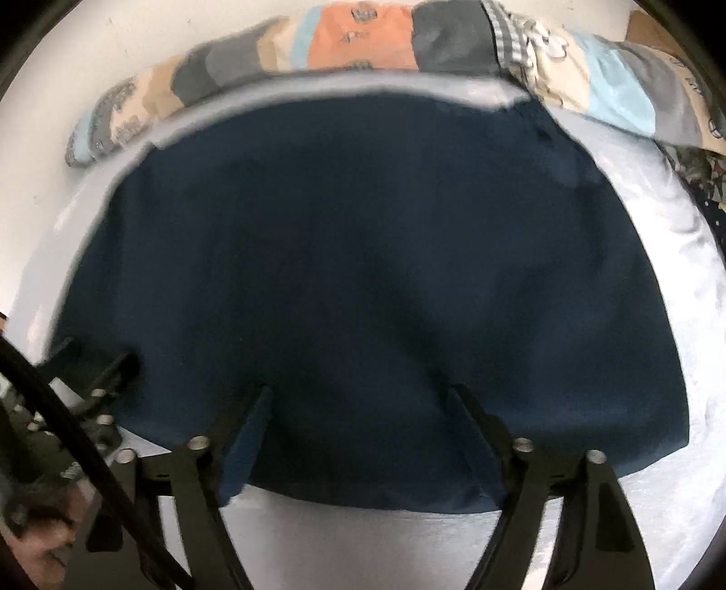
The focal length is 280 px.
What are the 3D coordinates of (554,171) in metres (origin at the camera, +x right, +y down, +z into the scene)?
(0.151, -0.108, 0.153)

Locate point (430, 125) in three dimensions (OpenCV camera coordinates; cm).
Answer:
(5.5, -13.9, 16.8)

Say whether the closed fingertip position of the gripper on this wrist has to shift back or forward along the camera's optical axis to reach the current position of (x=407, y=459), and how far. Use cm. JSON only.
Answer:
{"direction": "back", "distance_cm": 2.2}

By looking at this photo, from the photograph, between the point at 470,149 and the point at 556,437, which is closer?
the point at 556,437

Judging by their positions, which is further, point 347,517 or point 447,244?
point 447,244

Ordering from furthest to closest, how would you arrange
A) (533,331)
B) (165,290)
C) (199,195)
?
(199,195) → (165,290) → (533,331)

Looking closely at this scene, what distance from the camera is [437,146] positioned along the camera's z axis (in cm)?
16.2

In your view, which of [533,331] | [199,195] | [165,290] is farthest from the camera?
[199,195]

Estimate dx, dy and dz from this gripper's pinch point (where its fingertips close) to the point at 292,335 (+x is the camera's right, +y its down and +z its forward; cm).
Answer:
(-3.3, -2.6, 0.5)

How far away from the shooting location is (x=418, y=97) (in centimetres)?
18.0

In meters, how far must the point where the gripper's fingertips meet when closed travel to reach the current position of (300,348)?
0.04

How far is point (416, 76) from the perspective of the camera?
302 mm

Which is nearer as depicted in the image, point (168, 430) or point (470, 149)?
point (168, 430)

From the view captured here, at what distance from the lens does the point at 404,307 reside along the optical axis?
0.13 metres

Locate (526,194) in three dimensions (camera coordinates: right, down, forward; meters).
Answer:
(0.112, -0.079, 0.148)

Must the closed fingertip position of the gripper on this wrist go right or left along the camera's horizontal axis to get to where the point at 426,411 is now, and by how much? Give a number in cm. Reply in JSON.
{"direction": "right", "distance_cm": 2.9}

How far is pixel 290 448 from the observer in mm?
115

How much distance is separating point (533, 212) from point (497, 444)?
0.14 m

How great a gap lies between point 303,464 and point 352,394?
4.0 cm

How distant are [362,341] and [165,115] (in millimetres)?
703

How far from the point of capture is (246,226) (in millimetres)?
161

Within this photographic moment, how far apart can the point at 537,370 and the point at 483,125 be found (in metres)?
0.19

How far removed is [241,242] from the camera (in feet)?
0.52

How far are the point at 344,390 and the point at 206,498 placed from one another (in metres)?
0.08

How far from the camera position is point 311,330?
13.4 centimetres

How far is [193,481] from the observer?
0.05m

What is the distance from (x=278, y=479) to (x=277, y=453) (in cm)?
1.4
